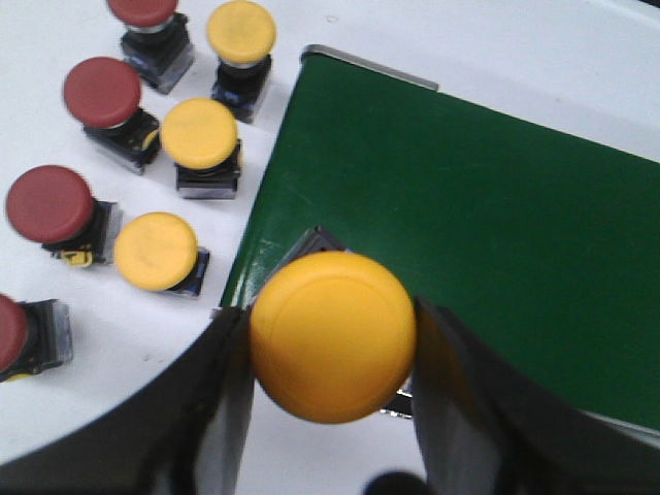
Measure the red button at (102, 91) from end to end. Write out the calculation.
True size ≈ 3.8 cm
Edge pixels: (102, 57), (102, 127)
Size in pixels = 127 − 57 = 70 px
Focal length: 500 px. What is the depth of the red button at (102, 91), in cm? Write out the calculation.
Depth = focal length × true size ÷ size in pixels = 500 × 3.8 ÷ 70 = 27.1 cm
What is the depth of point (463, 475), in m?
0.088
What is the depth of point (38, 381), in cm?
29.2
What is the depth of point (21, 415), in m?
0.287
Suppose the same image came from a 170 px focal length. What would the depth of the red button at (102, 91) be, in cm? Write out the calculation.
Depth = focal length × true size ÷ size in pixels = 170 × 3.8 ÷ 70 = 9.2 cm
